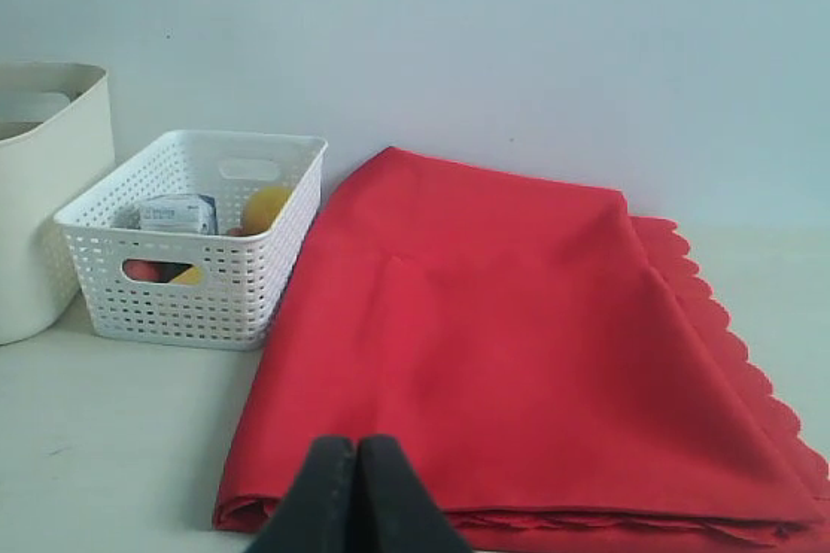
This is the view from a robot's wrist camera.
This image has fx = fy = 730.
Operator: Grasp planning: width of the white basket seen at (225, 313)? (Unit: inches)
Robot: Just about 6.5 in.
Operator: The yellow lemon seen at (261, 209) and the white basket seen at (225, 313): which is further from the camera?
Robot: The farther one is the yellow lemon.
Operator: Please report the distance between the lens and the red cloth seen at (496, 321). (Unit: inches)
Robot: It's about 20.5 in away.
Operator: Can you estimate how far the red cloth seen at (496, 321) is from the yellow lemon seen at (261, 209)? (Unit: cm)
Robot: Approximately 21.1 cm.
